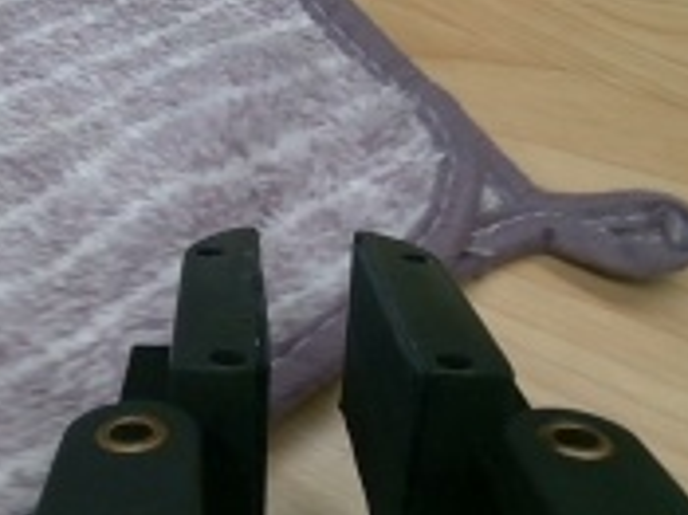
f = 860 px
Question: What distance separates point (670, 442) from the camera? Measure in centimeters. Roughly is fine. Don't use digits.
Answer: Fourteen centimetres.

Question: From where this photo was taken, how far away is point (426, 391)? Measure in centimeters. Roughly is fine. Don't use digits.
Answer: Eight centimetres.

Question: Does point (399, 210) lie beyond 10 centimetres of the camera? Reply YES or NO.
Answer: YES.

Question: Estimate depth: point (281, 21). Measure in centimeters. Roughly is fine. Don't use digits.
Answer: Eighteen centimetres.

